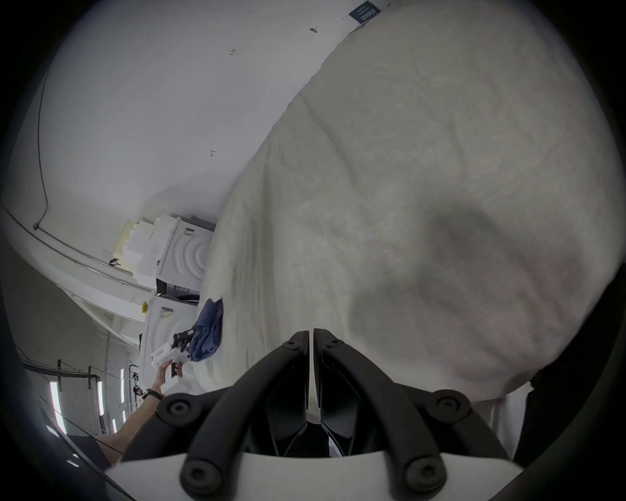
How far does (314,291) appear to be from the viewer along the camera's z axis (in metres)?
0.198

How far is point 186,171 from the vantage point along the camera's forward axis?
1061mm

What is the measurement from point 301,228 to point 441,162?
0.187 meters

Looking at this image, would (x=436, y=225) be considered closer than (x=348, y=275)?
Yes

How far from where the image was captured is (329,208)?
21.7 centimetres

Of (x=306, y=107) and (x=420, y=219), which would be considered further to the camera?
(x=306, y=107)

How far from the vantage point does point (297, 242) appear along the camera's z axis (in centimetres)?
25.2

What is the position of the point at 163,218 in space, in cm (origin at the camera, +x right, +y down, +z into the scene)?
(-124.1, -26.9, 119.5)

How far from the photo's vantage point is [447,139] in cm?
11.3

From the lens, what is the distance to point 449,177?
11.1cm

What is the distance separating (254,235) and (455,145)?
39.0 cm

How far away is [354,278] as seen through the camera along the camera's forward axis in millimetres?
162

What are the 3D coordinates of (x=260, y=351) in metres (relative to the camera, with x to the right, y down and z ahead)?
(-0.081, 0.155, 0.252)

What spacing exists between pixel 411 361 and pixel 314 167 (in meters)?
0.278

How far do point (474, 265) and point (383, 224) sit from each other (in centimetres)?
8.3

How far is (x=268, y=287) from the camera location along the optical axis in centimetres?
28.3

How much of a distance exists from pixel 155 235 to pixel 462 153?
5.371ft

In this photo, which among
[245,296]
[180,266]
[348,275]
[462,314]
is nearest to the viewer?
[462,314]

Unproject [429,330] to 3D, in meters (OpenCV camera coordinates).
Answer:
(0.077, 0.053, 0.100)

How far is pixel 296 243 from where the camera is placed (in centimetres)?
25.2

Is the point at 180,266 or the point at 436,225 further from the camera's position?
the point at 180,266

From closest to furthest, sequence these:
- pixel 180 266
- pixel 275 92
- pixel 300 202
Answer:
pixel 300 202
pixel 275 92
pixel 180 266

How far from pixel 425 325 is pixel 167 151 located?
60.03 inches
